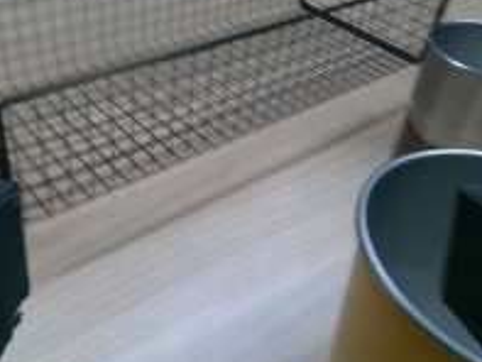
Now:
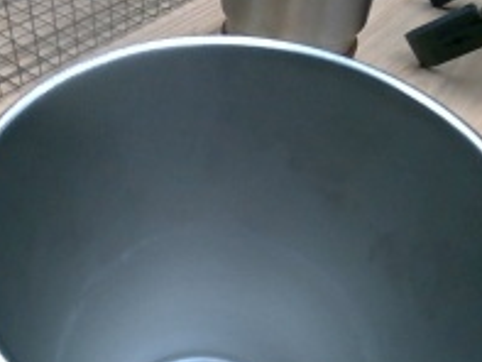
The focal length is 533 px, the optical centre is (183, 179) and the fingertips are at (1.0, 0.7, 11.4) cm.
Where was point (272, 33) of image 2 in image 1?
[456, 130]
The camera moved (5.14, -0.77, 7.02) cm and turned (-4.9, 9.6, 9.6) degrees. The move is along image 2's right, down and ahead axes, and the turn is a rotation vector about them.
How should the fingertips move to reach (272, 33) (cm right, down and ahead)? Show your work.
Same point in image 1: (456, 130)
Lens distortion: small
With the camera's turn undone = (456, 130) rotated by (4.9, -9.6, -9.6) degrees = (340, 53)
Parallax in x = 340 - 272 = 68 px
Pixels from centre = 340 - 183 = 157 px
Depth = (focal length · move right - pixels from centre · move ahead) / parallax = (533 · 5.14 - 157 · 7.02) / 68 = (2739.62 - 1102.14) / 68 = 1637.48 / 68 = 24.1 cm
Right of the camera = (x - centre x) · depth / focal length = (272 - 183) · 24.1 / 533 = 4.0 cm
Down from the camera = (y - centre y) · depth / focal length = (33 - 179) · 24.1 / 533 = -6.6 cm
From the fingertips = (right, down, depth) - fingertips = (4.0, -6.6, 24.1) - (1.0, 0.7, 11.4) = (3.0, -7.3, 12.7) cm
Between the fingers? no
